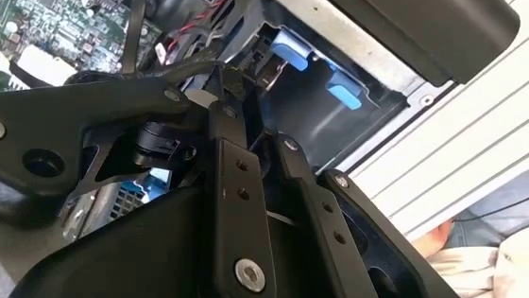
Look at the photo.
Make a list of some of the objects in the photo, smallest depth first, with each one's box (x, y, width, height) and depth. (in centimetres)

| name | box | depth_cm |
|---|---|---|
| blue plastic latch | [271, 29, 42, 42] | 14.8 |
| blue plastic latch | [326, 65, 37, 45] | 15.5 |

